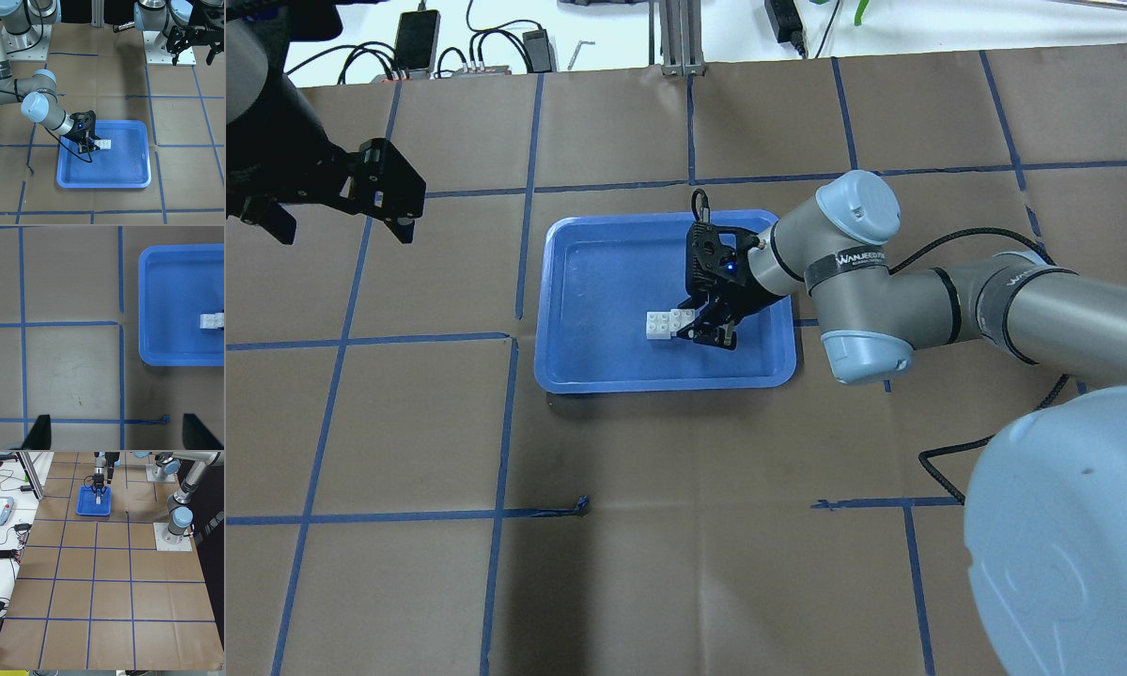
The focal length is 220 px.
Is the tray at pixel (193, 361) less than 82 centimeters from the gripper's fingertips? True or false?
true
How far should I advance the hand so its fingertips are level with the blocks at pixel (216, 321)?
33.3 centimeters
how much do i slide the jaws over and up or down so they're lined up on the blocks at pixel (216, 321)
right 24.2 centimeters and up 5.9 centimeters
